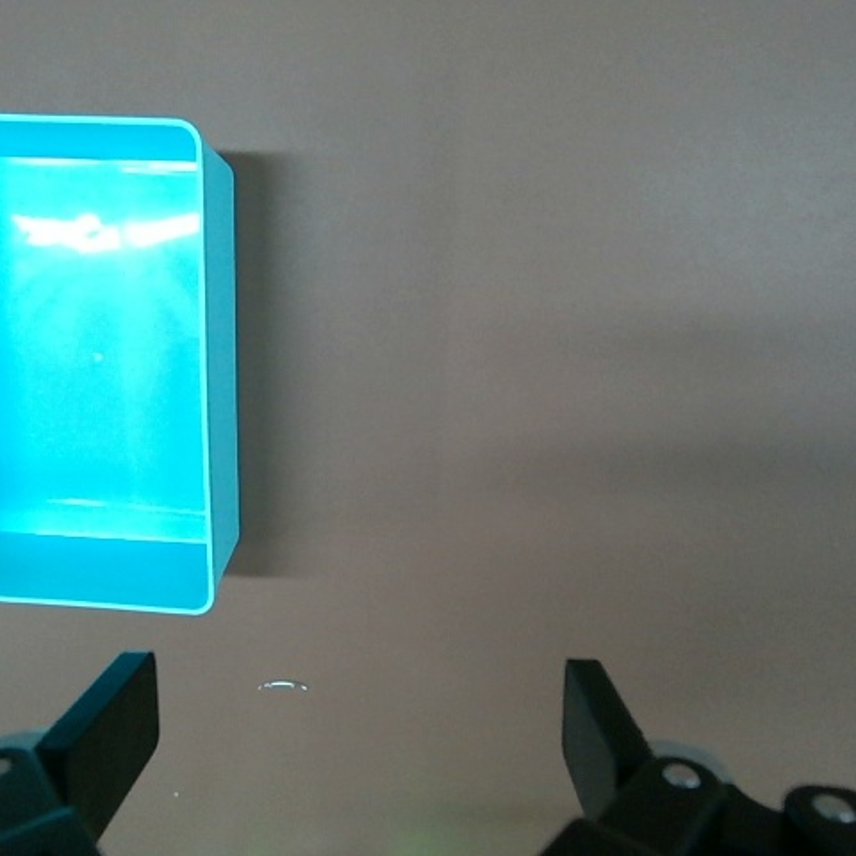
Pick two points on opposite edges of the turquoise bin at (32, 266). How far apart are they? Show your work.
True size ~ 32.4 cm
Edge pixels: (33, 116), (33, 601)
Size in pixels = 601 - 116 = 485 px
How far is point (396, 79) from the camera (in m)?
0.49
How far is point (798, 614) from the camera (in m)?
0.57
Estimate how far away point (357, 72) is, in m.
0.49
